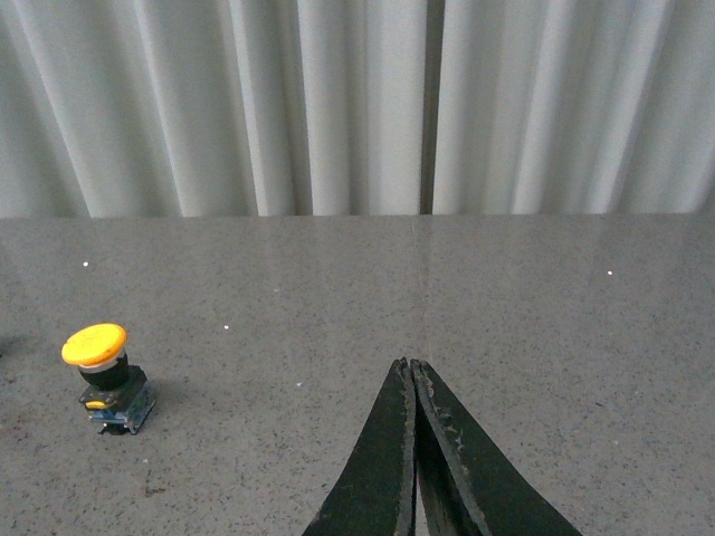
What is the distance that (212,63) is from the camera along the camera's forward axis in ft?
1.957

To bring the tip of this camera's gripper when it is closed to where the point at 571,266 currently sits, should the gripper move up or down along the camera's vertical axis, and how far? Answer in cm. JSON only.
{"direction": "up", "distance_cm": 3.1}

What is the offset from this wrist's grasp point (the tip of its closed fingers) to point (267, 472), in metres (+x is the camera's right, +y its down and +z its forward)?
(-0.068, 0.110, 0.193)

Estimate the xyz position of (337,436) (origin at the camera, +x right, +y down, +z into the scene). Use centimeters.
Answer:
(-1.4, 11.7, 31.8)

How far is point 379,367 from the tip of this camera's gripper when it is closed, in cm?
28.4

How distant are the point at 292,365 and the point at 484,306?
20.4 cm

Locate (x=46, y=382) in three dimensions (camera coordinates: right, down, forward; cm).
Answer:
(-26.0, 9.1, 36.7)

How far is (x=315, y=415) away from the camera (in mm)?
333

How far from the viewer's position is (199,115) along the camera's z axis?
614mm

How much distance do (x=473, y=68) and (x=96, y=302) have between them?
0.523 metres

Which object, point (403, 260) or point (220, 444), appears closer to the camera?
point (220, 444)

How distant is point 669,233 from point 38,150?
2.975 ft

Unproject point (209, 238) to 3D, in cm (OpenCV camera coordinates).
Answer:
(-19.9, -4.7, 59.6)

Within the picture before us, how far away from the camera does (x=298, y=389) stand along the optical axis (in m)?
0.357

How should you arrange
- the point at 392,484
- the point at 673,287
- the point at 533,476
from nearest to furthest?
the point at 392,484, the point at 533,476, the point at 673,287

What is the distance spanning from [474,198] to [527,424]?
415 mm

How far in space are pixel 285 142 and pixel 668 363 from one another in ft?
1.741

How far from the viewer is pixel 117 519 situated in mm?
267

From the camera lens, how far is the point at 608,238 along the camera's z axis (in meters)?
0.582

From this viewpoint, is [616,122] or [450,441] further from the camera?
[616,122]

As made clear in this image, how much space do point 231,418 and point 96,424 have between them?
101 millimetres

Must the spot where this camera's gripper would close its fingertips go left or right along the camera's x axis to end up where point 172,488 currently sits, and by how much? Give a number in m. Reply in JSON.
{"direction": "left", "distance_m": 0.127}

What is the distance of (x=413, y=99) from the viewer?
1.913 ft

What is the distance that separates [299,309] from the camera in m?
0.452

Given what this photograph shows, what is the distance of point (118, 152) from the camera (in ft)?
2.110

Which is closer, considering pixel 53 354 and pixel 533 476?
pixel 533 476

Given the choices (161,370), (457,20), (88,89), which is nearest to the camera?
(161,370)
